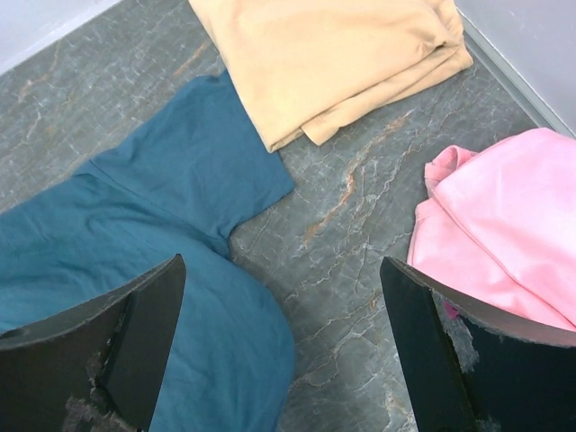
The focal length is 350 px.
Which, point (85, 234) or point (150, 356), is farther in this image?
point (85, 234)

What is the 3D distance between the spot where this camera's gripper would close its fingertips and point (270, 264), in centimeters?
20.1

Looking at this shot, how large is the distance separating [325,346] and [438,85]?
0.282 m

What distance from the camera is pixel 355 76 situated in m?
0.352

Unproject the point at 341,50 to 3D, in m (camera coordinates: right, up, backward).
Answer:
(0.058, 0.175, -0.368)

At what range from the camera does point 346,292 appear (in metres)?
0.326

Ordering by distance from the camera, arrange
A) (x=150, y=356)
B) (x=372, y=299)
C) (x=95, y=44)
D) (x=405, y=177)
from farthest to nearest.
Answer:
1. (x=95, y=44)
2. (x=405, y=177)
3. (x=372, y=299)
4. (x=150, y=356)

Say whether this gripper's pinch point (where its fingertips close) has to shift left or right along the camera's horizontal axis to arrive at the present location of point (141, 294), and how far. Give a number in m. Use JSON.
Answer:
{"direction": "left", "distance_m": 0.042}

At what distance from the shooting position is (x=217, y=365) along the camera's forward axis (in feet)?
1.093

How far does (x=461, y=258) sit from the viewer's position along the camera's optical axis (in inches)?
11.56

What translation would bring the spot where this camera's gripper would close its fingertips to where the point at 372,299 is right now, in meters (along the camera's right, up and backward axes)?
(0.080, -0.054, -0.170)

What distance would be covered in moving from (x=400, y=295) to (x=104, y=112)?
44.9 centimetres

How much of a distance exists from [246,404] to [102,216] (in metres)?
0.250

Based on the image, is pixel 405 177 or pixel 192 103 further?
pixel 192 103

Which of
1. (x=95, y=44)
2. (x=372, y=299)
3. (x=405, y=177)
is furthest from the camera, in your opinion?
(x=95, y=44)

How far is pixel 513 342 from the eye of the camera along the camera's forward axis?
64mm

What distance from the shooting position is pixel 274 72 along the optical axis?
377 mm

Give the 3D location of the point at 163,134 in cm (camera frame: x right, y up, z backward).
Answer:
(-14.5, 9.7, -41.4)

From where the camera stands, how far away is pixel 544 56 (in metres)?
0.332

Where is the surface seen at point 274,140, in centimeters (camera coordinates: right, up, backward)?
(-1.3, 7.7, -35.8)

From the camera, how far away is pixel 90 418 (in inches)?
3.09

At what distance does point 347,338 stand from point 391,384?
2.01 inches

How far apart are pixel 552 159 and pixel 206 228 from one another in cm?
31.8

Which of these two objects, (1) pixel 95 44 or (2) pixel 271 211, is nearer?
(2) pixel 271 211

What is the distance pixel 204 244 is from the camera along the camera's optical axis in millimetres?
360

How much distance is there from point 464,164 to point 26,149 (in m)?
0.520

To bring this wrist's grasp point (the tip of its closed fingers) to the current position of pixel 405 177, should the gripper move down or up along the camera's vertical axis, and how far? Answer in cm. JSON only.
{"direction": "up", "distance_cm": 5.9}
